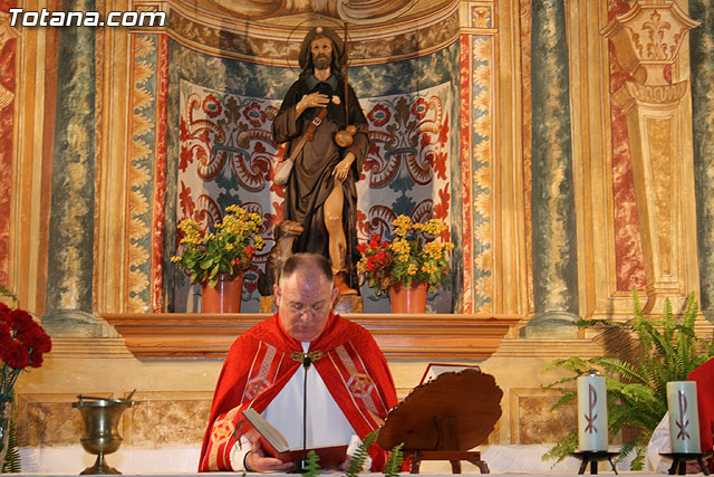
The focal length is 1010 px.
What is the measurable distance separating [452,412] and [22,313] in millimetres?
2033

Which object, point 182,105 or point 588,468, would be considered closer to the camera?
point 588,468

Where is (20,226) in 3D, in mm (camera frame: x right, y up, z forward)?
(-2360, 86, 7098)

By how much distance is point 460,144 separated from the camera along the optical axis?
7617mm

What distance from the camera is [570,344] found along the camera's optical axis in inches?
280

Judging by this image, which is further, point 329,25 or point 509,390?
point 329,25

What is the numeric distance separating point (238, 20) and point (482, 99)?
2186mm

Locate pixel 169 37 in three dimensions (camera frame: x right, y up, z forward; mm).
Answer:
(-1411, 1507, 7594)

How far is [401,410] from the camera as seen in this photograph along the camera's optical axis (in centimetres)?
357

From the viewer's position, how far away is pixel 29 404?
22.2 ft

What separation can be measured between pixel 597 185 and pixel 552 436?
182 cm

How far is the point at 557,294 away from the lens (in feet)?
23.9

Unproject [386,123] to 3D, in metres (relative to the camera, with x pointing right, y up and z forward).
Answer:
(0.25, 0.96, 8.45)

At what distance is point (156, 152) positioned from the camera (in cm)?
730

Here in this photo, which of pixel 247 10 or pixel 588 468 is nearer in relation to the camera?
pixel 588 468

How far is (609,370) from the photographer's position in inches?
261

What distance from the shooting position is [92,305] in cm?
709

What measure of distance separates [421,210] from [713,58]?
8.15ft

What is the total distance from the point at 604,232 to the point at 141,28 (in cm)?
370

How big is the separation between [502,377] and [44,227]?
339 cm

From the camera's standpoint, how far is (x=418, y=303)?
7.16 m
